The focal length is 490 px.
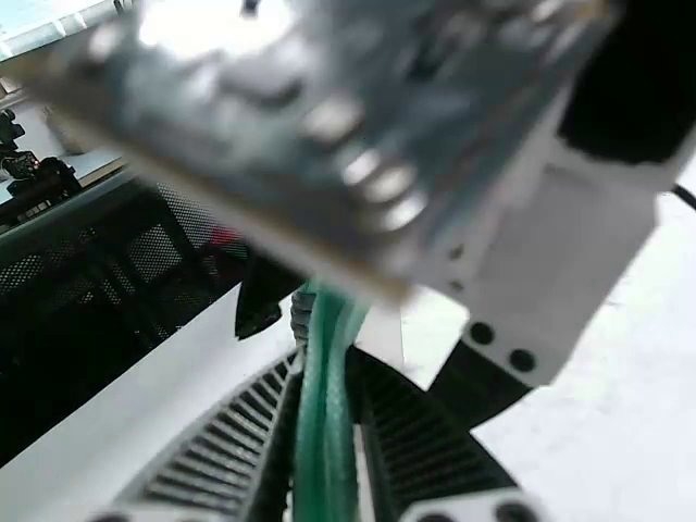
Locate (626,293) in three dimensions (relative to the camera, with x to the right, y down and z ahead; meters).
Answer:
(0.230, 0.022, 0.410)

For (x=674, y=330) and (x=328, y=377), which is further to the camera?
(x=674, y=330)

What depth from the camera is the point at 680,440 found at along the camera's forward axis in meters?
0.304

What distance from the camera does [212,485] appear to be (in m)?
0.084

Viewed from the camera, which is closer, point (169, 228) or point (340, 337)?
point (340, 337)

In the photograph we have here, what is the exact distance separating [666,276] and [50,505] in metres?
0.583

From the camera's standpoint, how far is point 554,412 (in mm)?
355

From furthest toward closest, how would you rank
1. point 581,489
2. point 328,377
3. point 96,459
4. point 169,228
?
point 169,228, point 96,459, point 581,489, point 328,377

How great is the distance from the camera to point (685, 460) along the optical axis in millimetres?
294

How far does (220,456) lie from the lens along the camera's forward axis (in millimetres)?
92

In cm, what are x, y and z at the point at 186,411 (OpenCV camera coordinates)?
(-16.1, 14.3, 48.6)

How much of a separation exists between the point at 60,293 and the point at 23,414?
154 mm

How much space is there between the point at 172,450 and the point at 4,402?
625mm

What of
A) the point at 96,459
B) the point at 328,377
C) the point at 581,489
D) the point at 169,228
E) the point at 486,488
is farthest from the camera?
the point at 169,228

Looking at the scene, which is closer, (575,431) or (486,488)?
(486,488)

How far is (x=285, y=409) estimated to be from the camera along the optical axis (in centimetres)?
10.6

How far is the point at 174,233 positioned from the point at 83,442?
28.0 centimetres

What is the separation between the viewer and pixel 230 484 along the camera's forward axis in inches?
3.34

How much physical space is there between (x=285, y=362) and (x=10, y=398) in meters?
0.615

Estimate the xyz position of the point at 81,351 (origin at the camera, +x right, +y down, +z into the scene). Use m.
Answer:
(-0.341, 0.109, 0.626)

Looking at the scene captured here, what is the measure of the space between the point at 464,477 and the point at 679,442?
0.969ft

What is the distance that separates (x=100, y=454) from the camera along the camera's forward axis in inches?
19.17

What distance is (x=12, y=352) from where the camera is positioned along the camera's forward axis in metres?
0.576
